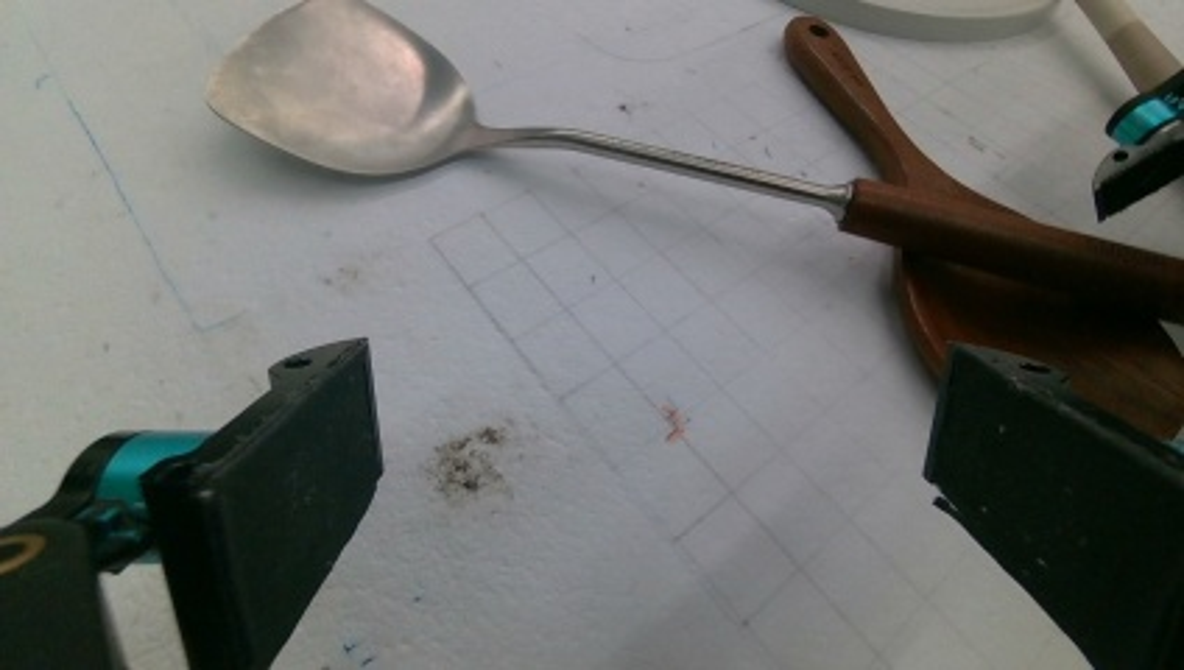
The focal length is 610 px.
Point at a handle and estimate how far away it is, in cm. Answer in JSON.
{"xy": [1051, 258], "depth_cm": 17.6}
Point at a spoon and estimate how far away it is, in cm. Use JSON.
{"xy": [333, 85], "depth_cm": 21.7}
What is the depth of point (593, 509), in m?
0.152
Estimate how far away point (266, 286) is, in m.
0.182
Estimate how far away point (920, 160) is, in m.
0.217
